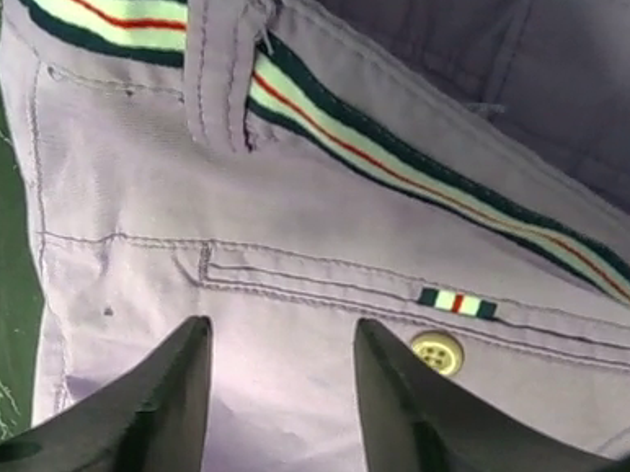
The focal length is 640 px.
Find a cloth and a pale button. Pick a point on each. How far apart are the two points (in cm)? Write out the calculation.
Cloth: pixel (252, 149), depth ≈ 15.1 cm
Pale button: pixel (439, 350), depth ≈ 16.5 cm
Offset across the image ≈ 6.9 cm
Depth offset = 16.5 − 15.1 = 1.4 cm
Total distance = √(offset across the image² + depth offset²) = √(6.9² + 1.4²) = 7.0 cm
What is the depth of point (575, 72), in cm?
16.1
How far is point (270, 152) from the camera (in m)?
0.151
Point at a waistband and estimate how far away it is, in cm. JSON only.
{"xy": [131, 23], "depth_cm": 12.8}
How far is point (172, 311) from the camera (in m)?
0.174
